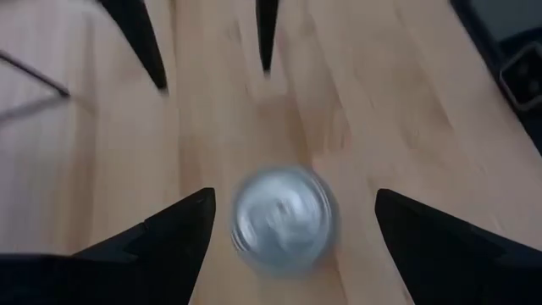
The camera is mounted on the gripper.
- Give me the depth of the point at 152,287. Answer in centimetres.
= 6.2
- the point at 427,192 further than 50 centimetres from cam
Reply YES or NO.
= NO
- Along the viewing direction, how far away is the point at 413,279 in centimetres?
= 8.3
- what's the real distance the point at 152,287 to the point at 153,170
Answer in centimetres.
= 27.1
- How far back from the lens is the point at 153,170 in centimetres?
= 31.0
